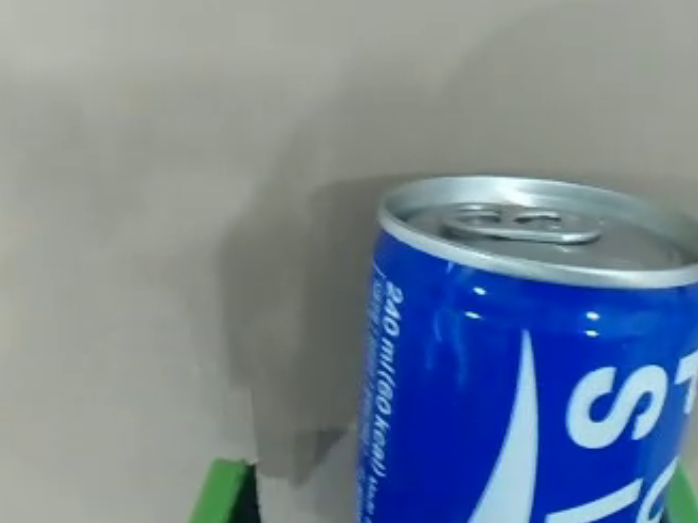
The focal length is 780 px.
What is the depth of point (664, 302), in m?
0.094
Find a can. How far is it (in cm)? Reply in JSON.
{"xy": [541, 310], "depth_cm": 9.2}
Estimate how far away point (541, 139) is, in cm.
13.4
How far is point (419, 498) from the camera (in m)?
0.103
